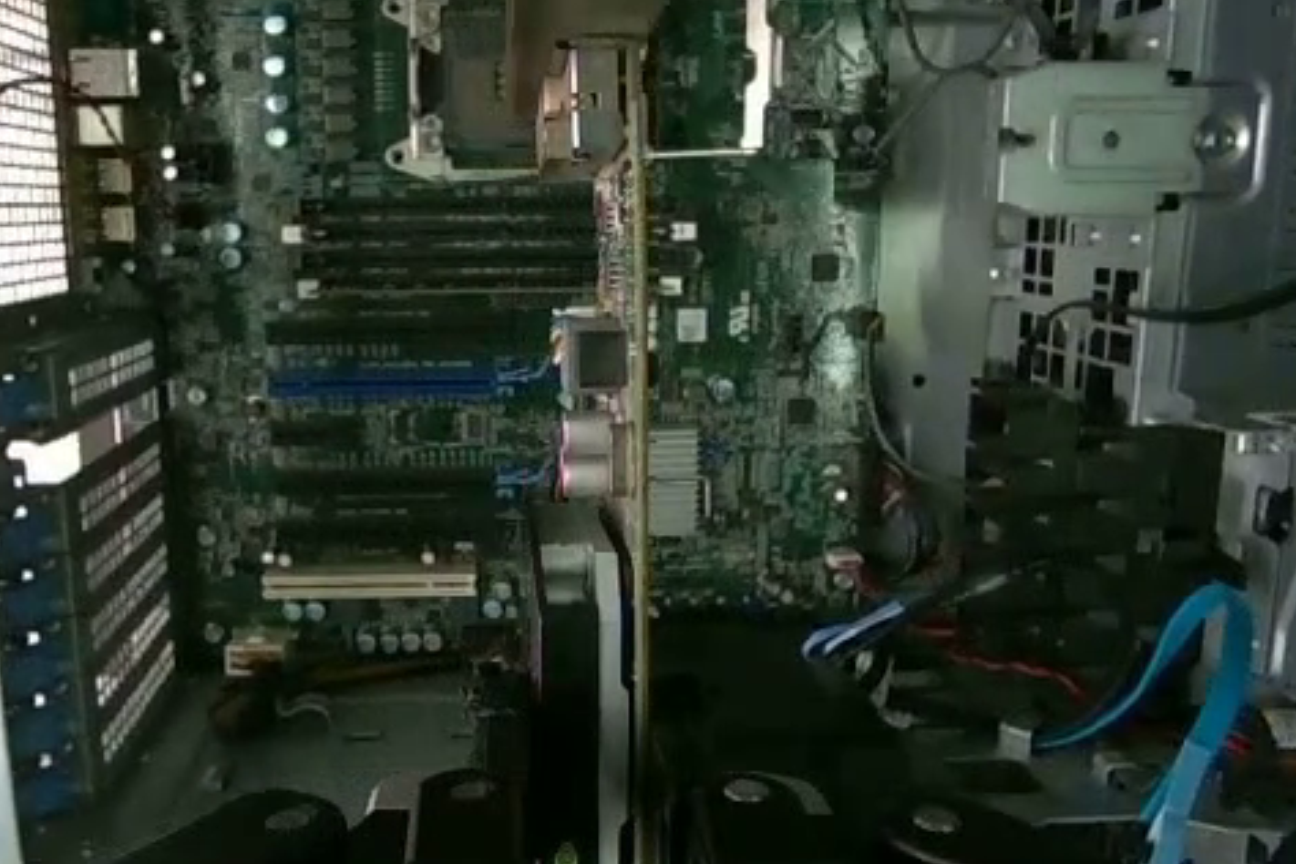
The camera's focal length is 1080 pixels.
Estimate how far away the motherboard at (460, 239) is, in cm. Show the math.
Actual span ≈ 30.1 cm
Endpoints: (96, 266), (871, 210)
Span in the image = sqrt((871 - 96)^2 + (266 - 210)^2) = 777 px
Depth = focal length * actual span / span in the image = 1080 * 30.1 / 777 = 41.8 cm
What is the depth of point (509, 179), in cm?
41.9
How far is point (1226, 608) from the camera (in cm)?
32.7
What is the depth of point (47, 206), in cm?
37.0
